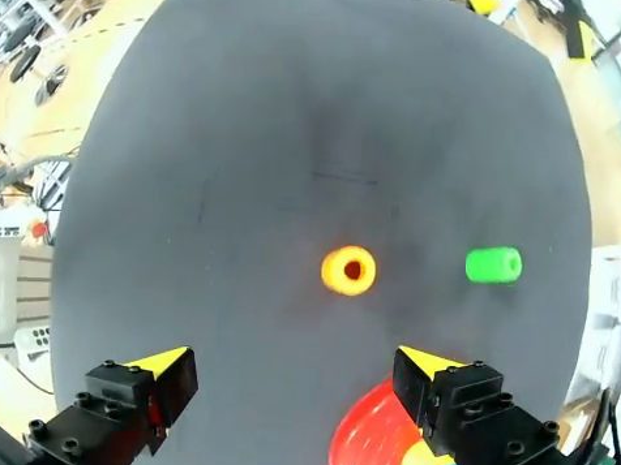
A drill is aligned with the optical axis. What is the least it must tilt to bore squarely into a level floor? 8 degrees.
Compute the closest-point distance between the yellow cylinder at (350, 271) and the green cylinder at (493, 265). 105 mm.
